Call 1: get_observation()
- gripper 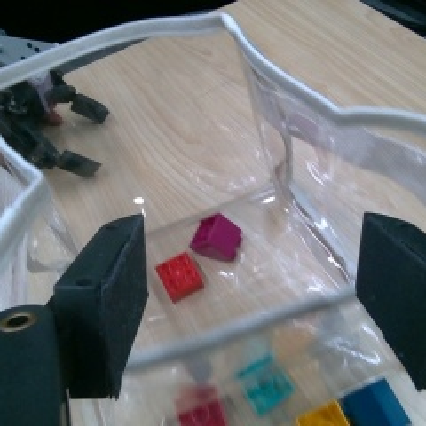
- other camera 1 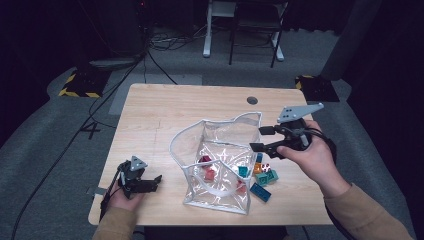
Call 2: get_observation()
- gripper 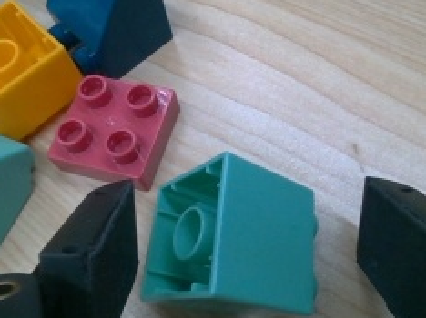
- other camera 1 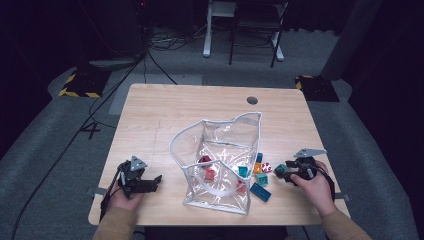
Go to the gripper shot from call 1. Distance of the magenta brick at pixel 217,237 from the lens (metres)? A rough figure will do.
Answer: 0.34m
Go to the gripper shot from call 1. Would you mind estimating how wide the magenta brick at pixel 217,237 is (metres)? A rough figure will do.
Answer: 0.04m
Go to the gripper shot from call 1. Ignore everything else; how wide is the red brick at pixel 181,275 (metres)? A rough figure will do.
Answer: 0.03m
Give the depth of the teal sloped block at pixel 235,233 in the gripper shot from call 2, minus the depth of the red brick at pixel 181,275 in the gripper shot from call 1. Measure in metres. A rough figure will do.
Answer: -0.25m
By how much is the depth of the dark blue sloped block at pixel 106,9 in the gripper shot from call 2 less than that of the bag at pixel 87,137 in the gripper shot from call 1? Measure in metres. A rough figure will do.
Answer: 0.34m
